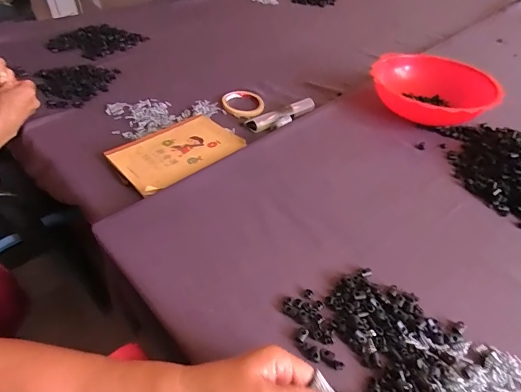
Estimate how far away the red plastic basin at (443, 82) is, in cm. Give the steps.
Opposite edges: (370, 72), (503, 99)
Real span: about 28.8 cm
Apparent span = sqrt((503 - 370)^2 + (99 - 72)^2) = 136 px
Focal length: about 350 px
Distance = focal length * real span / apparent span = 350 * 28.8 / 136 = 74.1 cm
